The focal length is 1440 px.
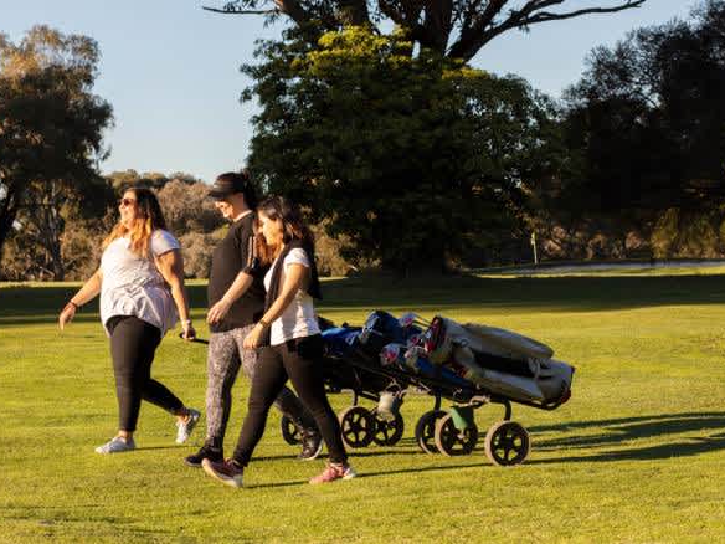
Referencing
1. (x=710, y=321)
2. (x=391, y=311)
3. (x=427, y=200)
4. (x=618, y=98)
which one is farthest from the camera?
(x=618, y=98)

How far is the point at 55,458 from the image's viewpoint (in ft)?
39.1

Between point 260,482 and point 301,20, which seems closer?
point 260,482

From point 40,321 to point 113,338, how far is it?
25.6 meters

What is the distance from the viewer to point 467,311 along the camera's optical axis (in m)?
40.5

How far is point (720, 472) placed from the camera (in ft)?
35.5

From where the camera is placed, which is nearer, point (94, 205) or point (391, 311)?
point (391, 311)

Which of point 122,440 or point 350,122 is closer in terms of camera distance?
point 122,440

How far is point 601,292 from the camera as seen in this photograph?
52516 mm

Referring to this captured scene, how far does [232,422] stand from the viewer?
15.2 metres

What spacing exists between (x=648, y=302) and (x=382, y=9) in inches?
821

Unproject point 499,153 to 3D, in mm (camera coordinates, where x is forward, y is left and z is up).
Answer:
(55366, -5276, 4560)

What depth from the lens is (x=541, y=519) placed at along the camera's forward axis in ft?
28.9

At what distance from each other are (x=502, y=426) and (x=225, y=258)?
8.30ft

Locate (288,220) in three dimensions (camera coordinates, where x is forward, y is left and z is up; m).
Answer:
(10.26, 0.53, 0.37)

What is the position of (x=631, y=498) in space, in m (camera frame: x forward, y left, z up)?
(9.59, -1.79, -1.51)

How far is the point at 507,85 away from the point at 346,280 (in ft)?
33.8

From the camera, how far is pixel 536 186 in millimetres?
60456

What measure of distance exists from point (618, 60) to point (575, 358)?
44459mm

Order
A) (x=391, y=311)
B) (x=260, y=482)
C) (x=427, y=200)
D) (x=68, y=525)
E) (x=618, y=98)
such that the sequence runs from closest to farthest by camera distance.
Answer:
(x=68, y=525) → (x=260, y=482) → (x=391, y=311) → (x=427, y=200) → (x=618, y=98)

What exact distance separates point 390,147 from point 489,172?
3885mm

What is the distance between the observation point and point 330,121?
54.2 metres

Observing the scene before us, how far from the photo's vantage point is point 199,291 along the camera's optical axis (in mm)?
58074
